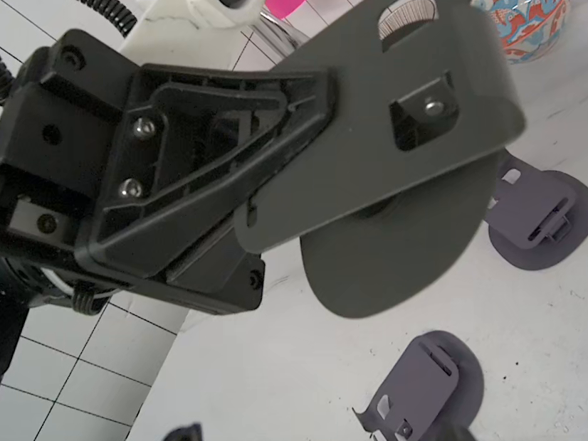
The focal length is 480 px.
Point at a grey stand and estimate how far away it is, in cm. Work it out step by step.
Location: (543, 209)
Edges: (520, 268), (555, 170)
Size in the image = √((555 − 520)² + (268 − 170)²) = 104 px
Actual size ≈ 7.8 cm
Depth = focal length × actual size ÷ size in the image = 480 × 7.8 ÷ 104 = 36.0 cm
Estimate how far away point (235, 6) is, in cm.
20.6
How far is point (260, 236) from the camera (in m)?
0.124
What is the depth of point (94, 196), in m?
0.151
